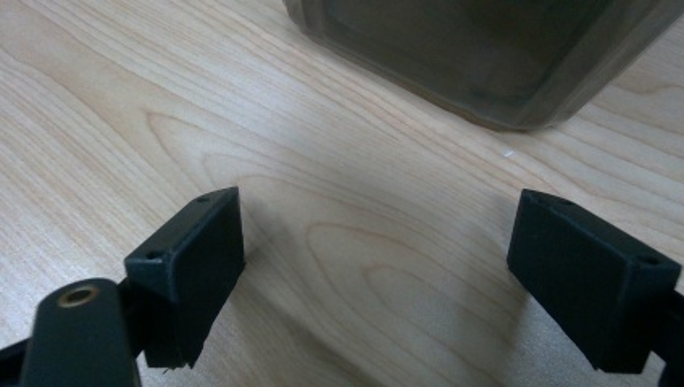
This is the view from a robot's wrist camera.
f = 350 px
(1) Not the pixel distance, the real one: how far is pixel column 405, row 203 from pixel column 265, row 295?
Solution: That's roughly 50 millimetres.
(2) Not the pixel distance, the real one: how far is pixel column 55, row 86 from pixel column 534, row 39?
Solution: That's roughly 167 millimetres.
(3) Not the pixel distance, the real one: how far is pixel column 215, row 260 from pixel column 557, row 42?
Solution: That's roughly 97 millimetres.
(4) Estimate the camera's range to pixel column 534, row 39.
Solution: I'd say 89 millimetres.
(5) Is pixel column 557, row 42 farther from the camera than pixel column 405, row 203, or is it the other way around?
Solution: I'd go with pixel column 405, row 203.
